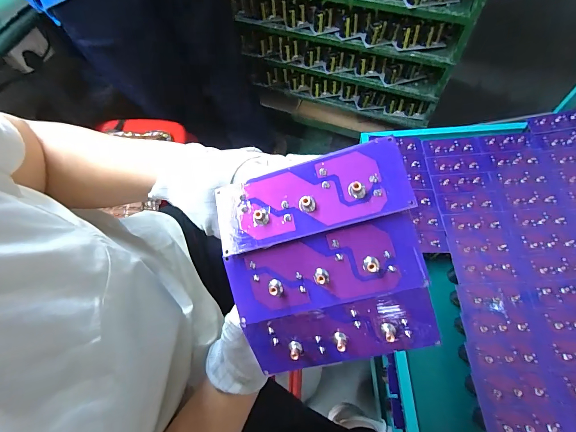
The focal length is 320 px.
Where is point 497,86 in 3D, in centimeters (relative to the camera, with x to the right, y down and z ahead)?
(94.5, -58.4, 143.5)

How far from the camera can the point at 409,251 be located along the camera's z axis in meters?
0.211

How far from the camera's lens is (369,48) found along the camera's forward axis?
92.8cm

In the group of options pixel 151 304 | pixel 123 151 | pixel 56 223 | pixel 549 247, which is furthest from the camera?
pixel 549 247

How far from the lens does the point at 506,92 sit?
55.77 inches

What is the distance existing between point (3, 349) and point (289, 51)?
3.604 ft

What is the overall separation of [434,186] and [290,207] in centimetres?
65.0

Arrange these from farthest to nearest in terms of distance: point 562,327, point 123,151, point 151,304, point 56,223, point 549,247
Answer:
point 549,247 > point 562,327 > point 123,151 > point 151,304 > point 56,223

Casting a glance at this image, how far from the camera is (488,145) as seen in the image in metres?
0.810

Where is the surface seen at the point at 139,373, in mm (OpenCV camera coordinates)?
(-115, 122, 246)

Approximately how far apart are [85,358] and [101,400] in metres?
0.029

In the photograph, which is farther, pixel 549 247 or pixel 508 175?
pixel 508 175

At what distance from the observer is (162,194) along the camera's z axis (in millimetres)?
291

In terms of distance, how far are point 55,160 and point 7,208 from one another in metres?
0.145

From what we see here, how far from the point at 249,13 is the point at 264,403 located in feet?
3.540

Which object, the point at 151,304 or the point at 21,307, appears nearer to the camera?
the point at 21,307

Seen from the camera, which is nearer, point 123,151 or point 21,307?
point 21,307

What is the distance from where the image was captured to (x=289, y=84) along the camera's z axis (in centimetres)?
117.8

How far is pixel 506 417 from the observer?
0.549m

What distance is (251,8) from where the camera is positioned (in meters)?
1.007

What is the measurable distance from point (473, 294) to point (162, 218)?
611 mm

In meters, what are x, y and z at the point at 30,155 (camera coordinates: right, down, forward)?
(-0.254, -0.059, 0.314)

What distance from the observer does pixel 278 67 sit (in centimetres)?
112.6
